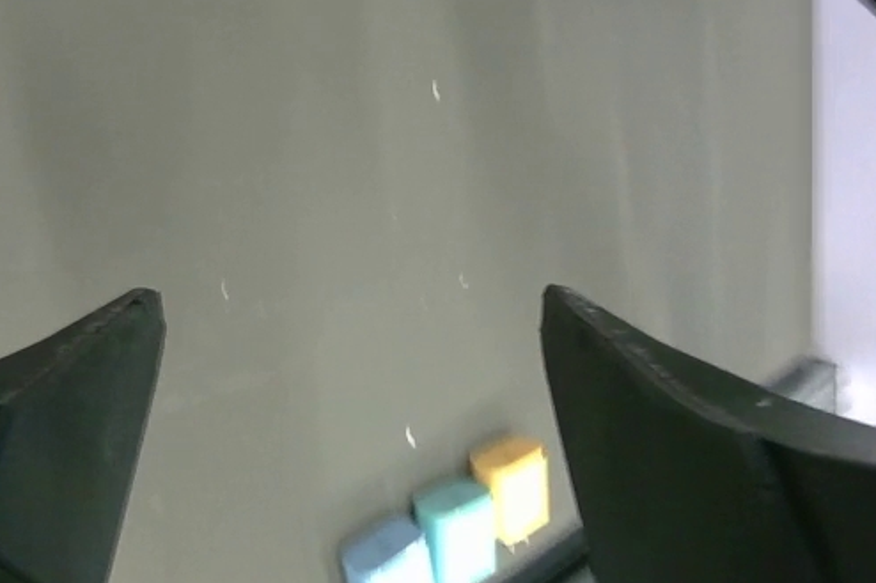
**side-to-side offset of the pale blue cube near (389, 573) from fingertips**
right: 21 mm

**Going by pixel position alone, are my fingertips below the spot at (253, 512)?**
no

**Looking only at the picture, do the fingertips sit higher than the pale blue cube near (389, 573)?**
yes

